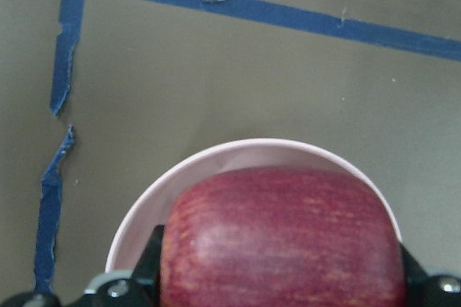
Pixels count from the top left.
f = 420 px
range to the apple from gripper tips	4.9 cm
